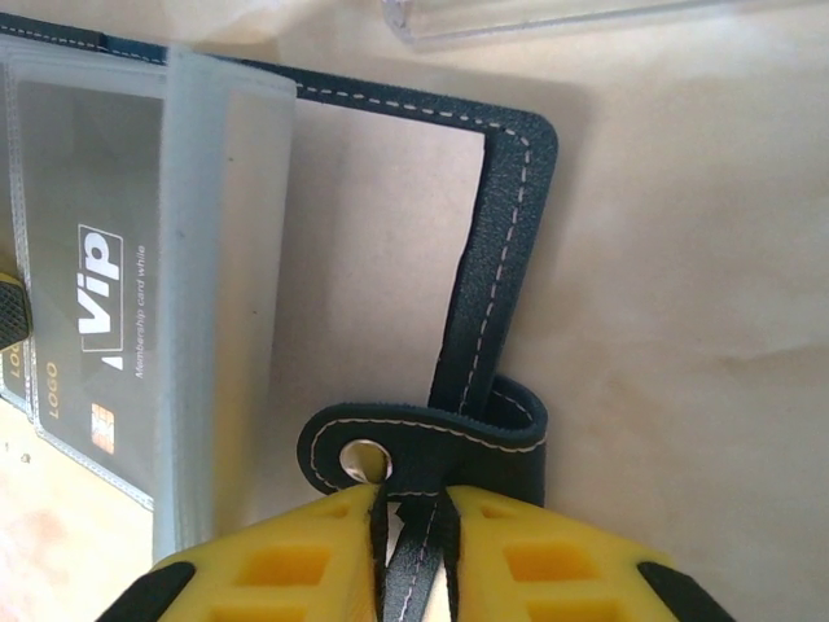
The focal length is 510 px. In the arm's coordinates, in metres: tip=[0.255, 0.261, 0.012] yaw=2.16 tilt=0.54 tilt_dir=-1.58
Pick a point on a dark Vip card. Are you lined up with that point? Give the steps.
Dark Vip card: at (91, 141)
Where the gripper would land: (418, 509)
Error right in the image ≈ -0.077 m
Error up in the image ≈ 0.070 m
Image right, in the arm's axes = (cos(yaw), sin(yaw)) = (cos(2.16), sin(2.16)) = (-0.556, 0.831)
Image up, in the arm's axes = (-sin(yaw), cos(yaw)) = (-0.831, -0.556)
Move = error right × image right + error up × image up = -0.077 × (-0.556, 0.831) + 0.070 × (-0.831, -0.556) = (-0.015, -0.103) m
Target = tip + move = (0.255, 0.261) + (-0.015, -0.103) = (0.240, 0.158) m
Distance to move = √((-0.015)² + (-0.103)²) = 0.104 m
Lined up (within 0.02 m)? 0.104 ≥ 0.02, so no
